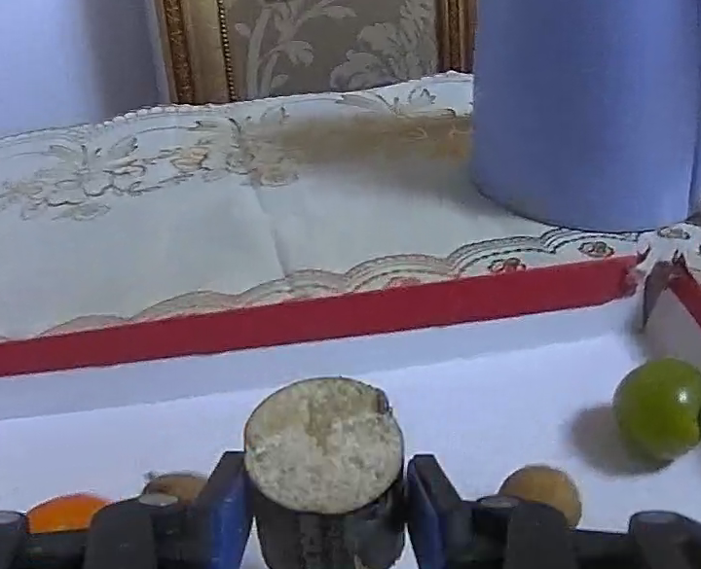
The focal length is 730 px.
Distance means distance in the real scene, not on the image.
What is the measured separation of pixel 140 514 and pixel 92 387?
190 mm

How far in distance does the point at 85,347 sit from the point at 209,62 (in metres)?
0.604

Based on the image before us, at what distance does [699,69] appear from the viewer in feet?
1.103

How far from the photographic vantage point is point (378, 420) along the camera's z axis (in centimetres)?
13.4

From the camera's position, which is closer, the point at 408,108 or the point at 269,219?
the point at 269,219

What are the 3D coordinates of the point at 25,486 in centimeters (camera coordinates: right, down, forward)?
(-11.8, 7.4, 23.8)

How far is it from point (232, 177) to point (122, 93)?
0.496 m

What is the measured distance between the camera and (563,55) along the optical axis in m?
0.342

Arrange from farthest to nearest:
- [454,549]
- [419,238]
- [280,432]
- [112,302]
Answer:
[419,238], [112,302], [280,432], [454,549]

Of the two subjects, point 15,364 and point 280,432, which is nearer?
point 280,432

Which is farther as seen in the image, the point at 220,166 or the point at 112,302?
the point at 220,166

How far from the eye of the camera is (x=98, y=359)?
10.51 inches

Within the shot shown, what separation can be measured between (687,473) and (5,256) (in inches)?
14.45

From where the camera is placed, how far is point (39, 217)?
428mm

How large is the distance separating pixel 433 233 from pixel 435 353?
11.7 centimetres

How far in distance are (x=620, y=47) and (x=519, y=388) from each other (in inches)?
7.14

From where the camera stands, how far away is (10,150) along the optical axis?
1.785ft

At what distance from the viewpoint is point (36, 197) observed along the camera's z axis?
17.82 inches

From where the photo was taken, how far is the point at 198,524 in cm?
9.9

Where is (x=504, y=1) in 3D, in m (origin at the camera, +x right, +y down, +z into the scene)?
(0.082, -0.149, 0.357)

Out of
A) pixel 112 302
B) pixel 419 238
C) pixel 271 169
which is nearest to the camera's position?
pixel 112 302

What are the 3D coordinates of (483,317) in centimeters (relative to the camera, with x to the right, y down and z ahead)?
(5.2, 1.3, 28.2)

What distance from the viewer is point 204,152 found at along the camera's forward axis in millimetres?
502
